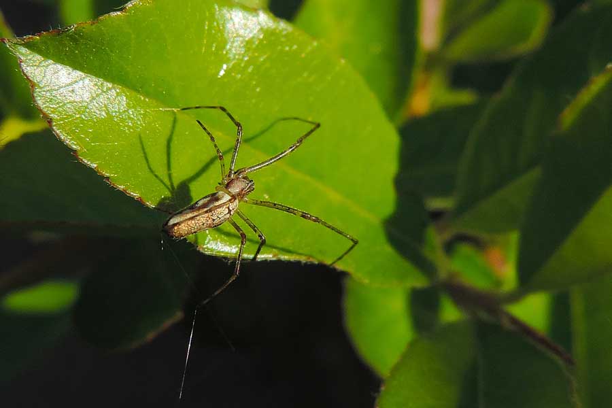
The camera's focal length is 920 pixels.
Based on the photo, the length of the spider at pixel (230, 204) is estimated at 25 millimetres.
